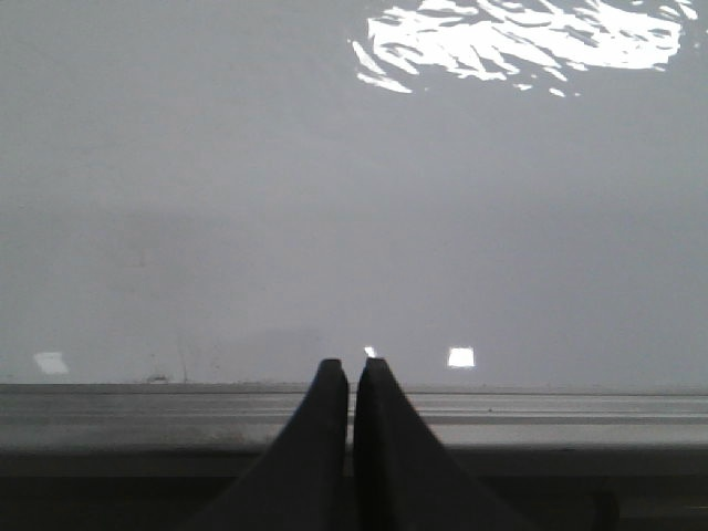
[request] What is the distance between the camera and the bare whiteboard at x=332, y=199? Roughly is fine.
[reply] Estimated at 18 cm.
[request] Give me the depth of the rail at x=166, y=412. Roughly is fine.
[reply] 16 cm or so.
[request] From this vantage point, how far off is pixel x=510, y=216? Roughly is fine.
[reply] The camera is 18 cm from pixel x=510, y=216.
[request] Find the distance between pixel x=165, y=261 and the camera. Roughly is fine.
[reply] 17 cm or so.
[request] how far the rail at x=166, y=412 from the bare whiteboard at x=332, y=199
Roughly is fine.
[reply] I'd say 8 cm.
[request] i need the depth for pixel x=249, y=399
Roughly is fine.
[reply] It's about 17 cm away.
